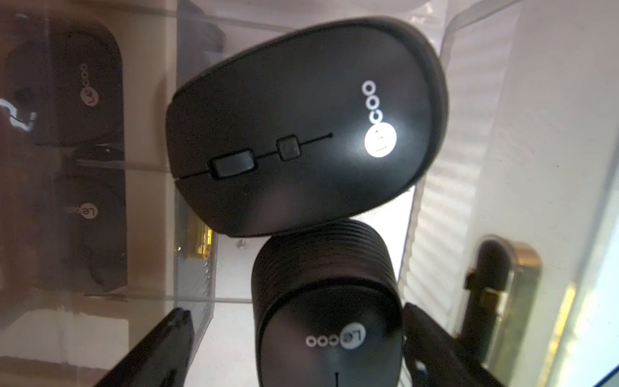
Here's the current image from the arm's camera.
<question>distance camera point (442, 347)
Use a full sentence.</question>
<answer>The distance between the camera and point (442, 347) comes out to 7.8 centimeters.</answer>
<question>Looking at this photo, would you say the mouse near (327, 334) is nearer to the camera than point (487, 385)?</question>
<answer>No.</answer>
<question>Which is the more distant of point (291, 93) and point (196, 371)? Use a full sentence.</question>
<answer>Comparing point (291, 93) with point (196, 371), the object at greater depth is point (196, 371).</answer>
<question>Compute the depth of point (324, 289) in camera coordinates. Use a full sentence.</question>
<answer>The camera sees point (324, 289) at a depth of 9.3 centimeters.</answer>
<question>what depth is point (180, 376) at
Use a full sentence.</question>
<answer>Judging by eye, point (180, 376) is 9.5 centimeters from the camera.</answer>
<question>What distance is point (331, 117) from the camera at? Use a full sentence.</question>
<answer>Point (331, 117) is at a depth of 8.4 centimeters.</answer>
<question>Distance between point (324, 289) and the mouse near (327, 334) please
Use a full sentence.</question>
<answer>Between point (324, 289) and the mouse near (327, 334), the distance is 1.6 centimeters.</answer>
